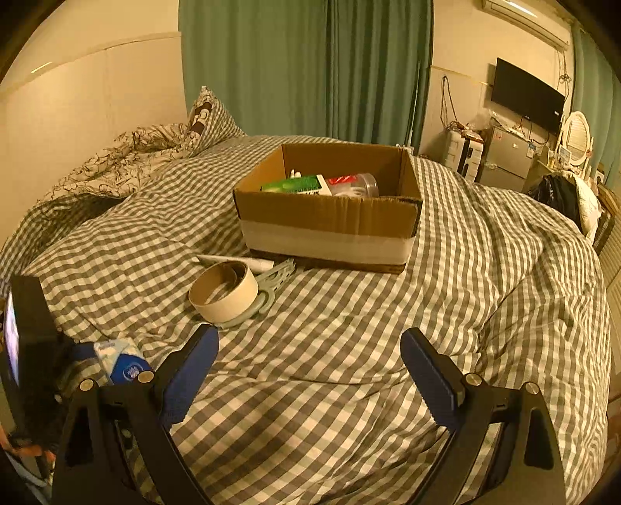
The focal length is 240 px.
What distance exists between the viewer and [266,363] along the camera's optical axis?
0.724 ft

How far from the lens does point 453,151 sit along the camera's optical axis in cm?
138.6

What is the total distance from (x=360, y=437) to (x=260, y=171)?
344mm

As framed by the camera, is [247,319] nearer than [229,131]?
Yes

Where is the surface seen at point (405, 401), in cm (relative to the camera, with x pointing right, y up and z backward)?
(8.9, -13.4, -18.5)

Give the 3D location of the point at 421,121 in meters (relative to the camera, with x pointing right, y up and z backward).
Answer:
(0.992, 1.244, -1.714)

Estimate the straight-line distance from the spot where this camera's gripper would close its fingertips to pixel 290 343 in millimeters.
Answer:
116

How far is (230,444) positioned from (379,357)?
16.3 centimetres

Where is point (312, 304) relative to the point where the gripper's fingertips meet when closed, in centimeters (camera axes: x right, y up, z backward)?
(0.1, -1.4, -14.3)

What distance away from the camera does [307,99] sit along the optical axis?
1.642 metres

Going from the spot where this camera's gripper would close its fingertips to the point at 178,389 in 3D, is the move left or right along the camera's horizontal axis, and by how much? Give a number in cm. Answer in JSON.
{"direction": "left", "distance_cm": 4.9}

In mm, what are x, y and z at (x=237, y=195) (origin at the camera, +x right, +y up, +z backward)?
(-85, 76, -267)

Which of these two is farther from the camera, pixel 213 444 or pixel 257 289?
pixel 257 289

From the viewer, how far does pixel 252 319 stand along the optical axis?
26.8 centimetres

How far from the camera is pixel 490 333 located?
0.809 ft

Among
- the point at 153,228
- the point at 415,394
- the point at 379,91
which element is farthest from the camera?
the point at 379,91

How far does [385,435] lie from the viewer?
162 mm

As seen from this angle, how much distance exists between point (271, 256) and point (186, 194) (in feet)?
0.911

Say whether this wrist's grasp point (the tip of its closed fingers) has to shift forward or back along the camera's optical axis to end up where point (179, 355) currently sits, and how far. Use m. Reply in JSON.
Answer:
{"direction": "back", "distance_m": 0.049}

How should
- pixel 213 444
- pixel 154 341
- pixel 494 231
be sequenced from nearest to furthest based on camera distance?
pixel 213 444, pixel 154 341, pixel 494 231

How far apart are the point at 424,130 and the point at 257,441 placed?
233.3 centimetres

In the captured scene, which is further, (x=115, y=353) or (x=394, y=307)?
(x=394, y=307)

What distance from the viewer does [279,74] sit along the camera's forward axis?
1.204 metres

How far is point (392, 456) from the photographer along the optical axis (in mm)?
150

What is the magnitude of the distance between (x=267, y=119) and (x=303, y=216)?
53.84 inches

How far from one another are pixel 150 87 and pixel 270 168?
709 mm

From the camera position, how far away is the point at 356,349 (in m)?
0.227
